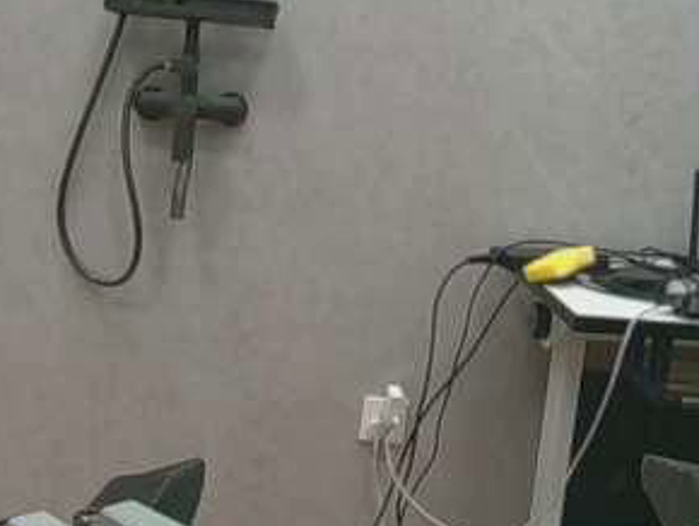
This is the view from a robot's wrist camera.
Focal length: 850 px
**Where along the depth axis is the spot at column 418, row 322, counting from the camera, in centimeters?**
Its depth is about 162.1 centimeters.

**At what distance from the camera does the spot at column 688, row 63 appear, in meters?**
It's roughly 1.566 meters from the lens.

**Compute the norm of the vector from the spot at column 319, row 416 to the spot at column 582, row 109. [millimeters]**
Best guess: 765 millimeters.

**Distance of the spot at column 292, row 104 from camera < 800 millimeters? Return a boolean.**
false

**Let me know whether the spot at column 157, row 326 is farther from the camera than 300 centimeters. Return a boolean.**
false

